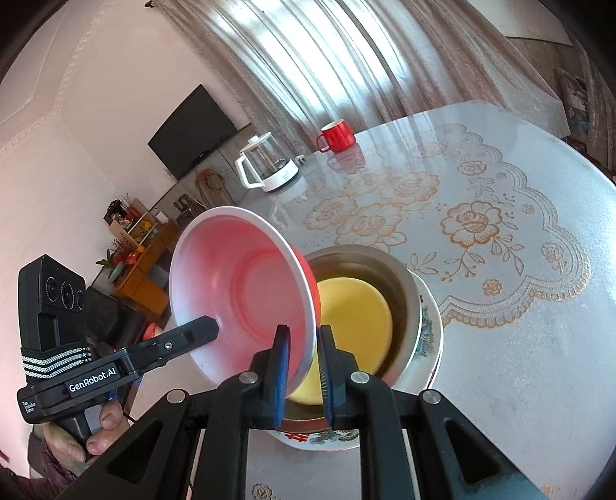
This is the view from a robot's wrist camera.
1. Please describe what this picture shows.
A hand-held gripper and a second set of black gripper jaws are positioned around a pink bowl near other stacked dishes on a table with a floral-patterned covering, with a kettle, a red mug, a television and curtains beyond.
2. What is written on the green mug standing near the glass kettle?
The mug is red, not green, and no writing on it is legible.
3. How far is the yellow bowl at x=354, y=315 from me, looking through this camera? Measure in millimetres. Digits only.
177
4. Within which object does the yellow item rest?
Inside the metal bowl.
